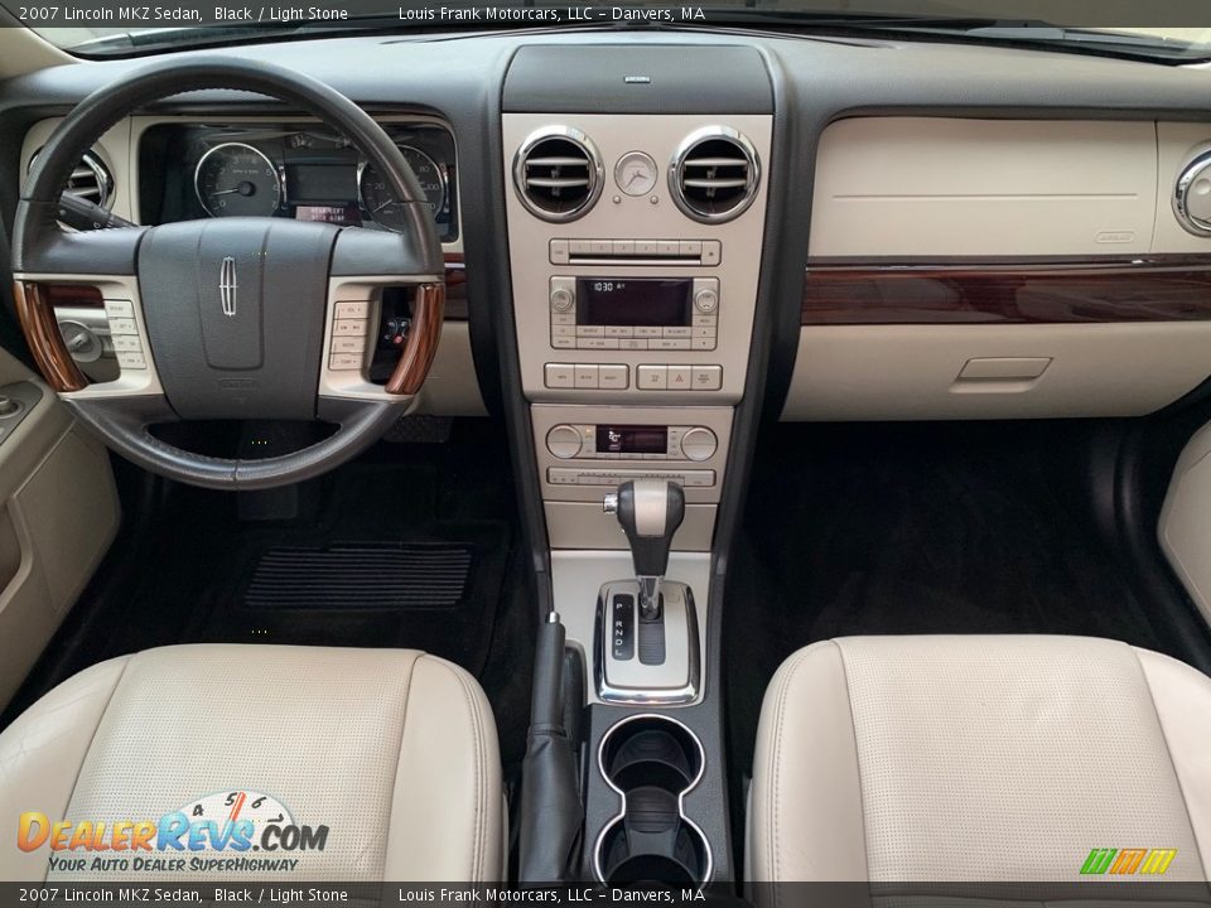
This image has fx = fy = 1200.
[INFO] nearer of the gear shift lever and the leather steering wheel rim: the leather steering wheel rim
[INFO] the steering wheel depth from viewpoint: 104.0 centimeters
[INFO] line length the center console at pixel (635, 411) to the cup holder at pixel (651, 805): 39.9 centimeters
